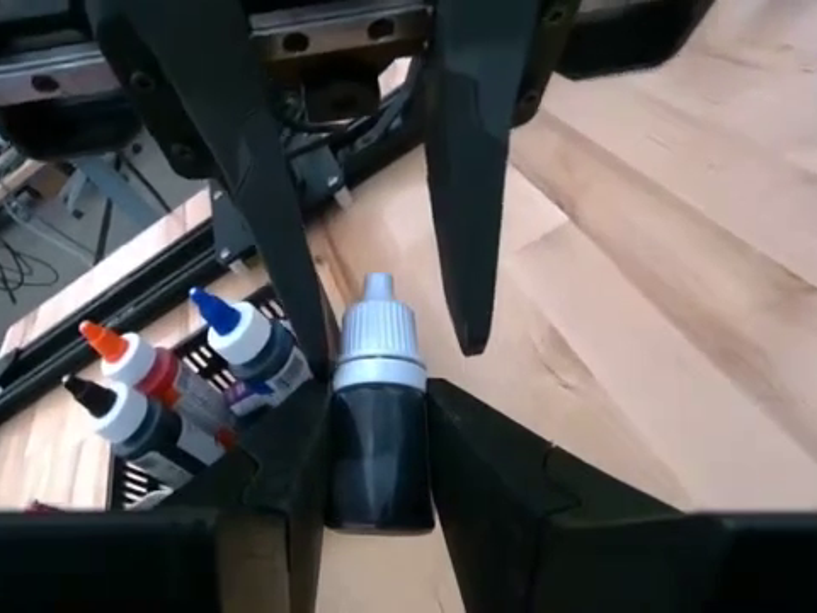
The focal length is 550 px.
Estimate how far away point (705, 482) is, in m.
0.207
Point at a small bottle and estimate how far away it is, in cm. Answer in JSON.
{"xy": [382, 501], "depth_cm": 9.0}
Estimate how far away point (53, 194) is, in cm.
342.3
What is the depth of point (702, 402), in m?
0.224
